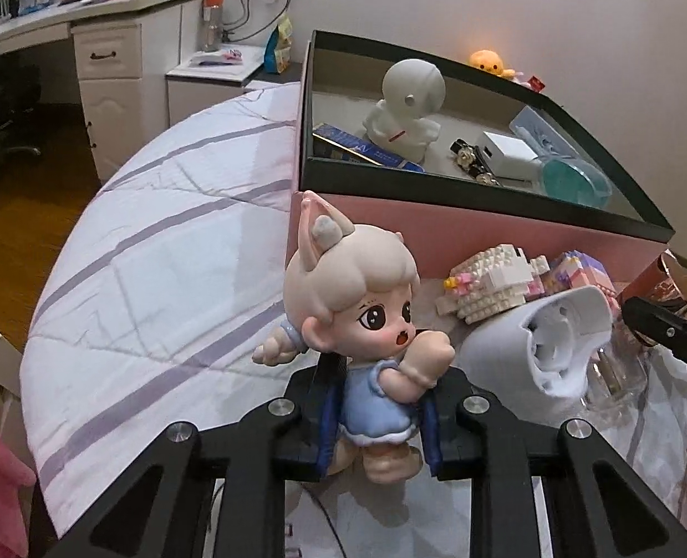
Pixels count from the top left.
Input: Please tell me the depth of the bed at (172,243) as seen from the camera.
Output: Depth: 0.15 m.
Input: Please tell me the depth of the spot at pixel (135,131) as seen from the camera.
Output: Depth: 0.92 m.
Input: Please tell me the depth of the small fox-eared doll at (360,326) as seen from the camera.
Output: Depth: 0.08 m.
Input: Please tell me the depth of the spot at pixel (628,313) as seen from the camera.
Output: Depth: 0.14 m.
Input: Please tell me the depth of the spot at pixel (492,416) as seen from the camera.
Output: Depth: 0.07 m.
